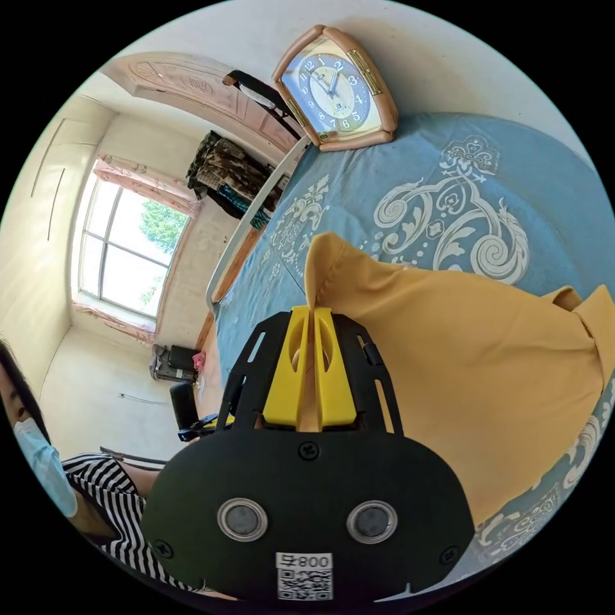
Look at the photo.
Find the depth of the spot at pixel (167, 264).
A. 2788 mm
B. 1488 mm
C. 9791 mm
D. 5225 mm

A

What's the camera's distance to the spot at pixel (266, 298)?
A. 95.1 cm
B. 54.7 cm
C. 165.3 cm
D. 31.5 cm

B

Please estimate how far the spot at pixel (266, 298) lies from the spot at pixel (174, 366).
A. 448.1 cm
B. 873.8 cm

A

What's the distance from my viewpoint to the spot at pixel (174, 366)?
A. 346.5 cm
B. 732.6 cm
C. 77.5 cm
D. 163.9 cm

A

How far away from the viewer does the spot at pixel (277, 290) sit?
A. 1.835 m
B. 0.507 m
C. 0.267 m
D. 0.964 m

B

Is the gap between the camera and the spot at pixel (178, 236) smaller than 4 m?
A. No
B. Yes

B

